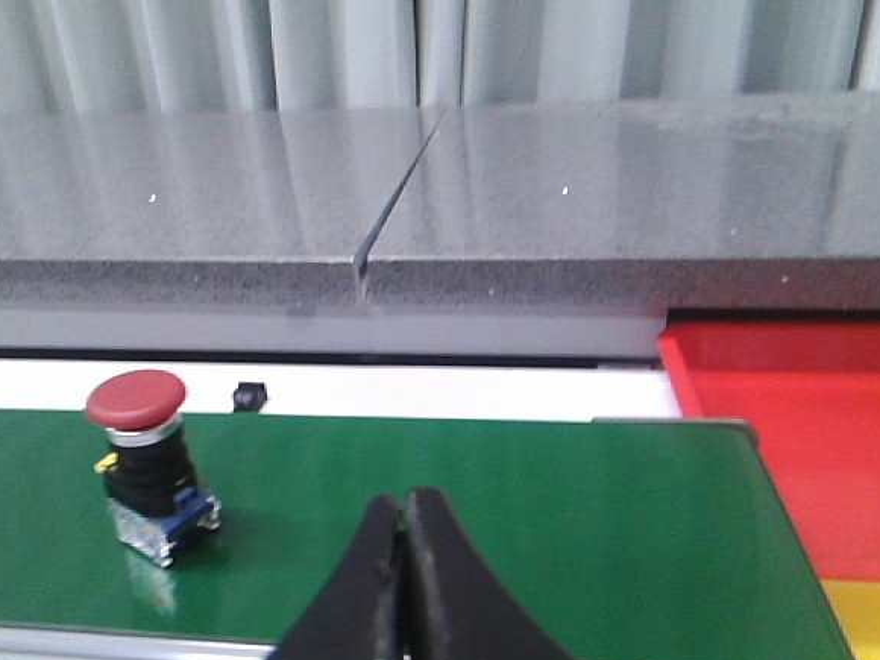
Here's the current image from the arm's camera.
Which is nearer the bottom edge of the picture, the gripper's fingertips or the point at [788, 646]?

the point at [788, 646]

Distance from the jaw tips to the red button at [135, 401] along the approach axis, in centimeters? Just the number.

15.7

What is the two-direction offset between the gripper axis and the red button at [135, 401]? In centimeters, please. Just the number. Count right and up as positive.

-10.2, -4.7

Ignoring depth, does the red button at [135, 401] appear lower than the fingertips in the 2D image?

no

